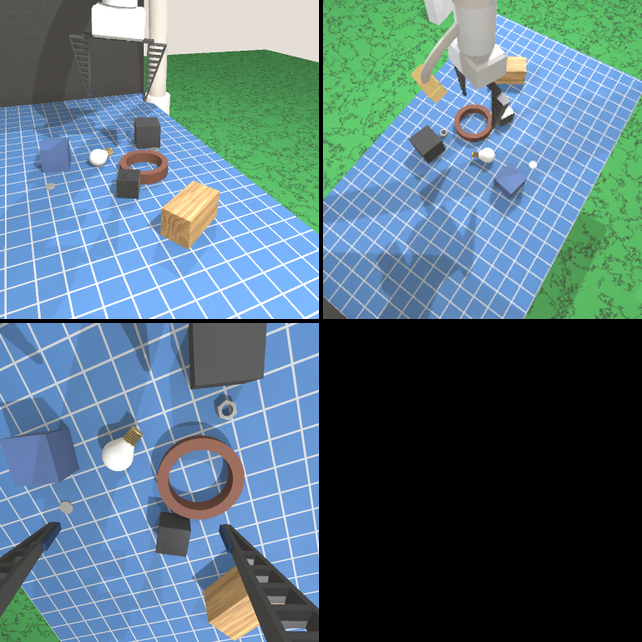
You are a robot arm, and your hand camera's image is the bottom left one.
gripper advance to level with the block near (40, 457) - 110 mm
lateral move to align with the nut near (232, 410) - 93 mm right
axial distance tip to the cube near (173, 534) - 107 mm
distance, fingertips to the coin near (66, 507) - 212 mm
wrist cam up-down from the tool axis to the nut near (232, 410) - 53 mm up
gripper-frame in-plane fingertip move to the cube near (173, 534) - 29 mm right; 88 mm down
